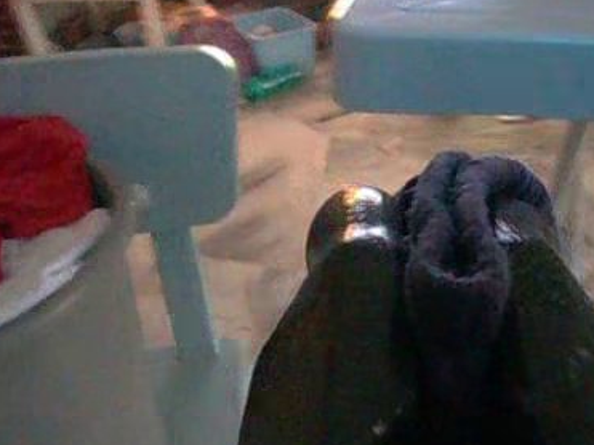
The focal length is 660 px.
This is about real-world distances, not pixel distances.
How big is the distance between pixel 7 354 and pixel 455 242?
15.28 inches

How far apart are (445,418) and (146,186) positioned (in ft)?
2.088

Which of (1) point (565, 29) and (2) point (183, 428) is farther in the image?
(2) point (183, 428)

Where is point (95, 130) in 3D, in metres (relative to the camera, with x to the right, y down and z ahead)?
(-0.191, -0.089, 0.652)

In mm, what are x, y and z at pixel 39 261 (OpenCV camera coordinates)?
(-159, 24, 432)

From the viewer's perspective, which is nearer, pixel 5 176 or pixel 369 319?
pixel 369 319

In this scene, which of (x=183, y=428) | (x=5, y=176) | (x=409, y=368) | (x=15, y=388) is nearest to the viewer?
(x=409, y=368)

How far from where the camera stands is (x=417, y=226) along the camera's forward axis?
7.5 centimetres

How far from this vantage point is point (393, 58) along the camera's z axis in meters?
0.299

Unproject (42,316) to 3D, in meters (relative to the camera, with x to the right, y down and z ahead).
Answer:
(-0.150, 0.055, 0.415)

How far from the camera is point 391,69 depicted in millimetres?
303

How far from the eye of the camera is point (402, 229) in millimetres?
78

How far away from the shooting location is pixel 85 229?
501mm

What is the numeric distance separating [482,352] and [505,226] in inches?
0.74

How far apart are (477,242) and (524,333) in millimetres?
12

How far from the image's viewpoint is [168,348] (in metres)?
0.796

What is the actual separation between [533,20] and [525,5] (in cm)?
2.3

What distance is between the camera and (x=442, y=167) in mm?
86

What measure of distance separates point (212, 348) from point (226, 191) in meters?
0.200

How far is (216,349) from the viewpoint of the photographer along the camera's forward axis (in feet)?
2.547

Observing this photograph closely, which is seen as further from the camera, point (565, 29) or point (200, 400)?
point (200, 400)

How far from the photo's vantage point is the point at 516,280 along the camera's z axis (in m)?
0.065

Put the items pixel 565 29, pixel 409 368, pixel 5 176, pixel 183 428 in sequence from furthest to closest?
pixel 183 428 > pixel 5 176 > pixel 565 29 > pixel 409 368
